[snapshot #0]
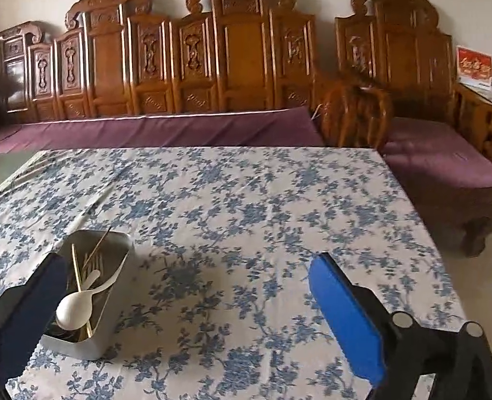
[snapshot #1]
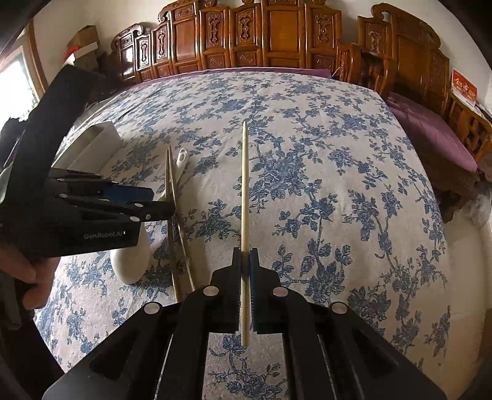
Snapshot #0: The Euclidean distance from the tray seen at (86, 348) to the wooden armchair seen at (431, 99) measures 168.5 cm.
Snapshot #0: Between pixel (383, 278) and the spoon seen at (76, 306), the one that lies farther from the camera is pixel (383, 278).
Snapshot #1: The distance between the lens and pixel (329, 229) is 16.3 cm.
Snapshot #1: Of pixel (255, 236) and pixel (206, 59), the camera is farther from pixel (206, 59).
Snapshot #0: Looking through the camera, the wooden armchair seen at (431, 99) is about 128.2 cm away.
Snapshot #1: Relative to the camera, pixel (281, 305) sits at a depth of 7.2 cm.
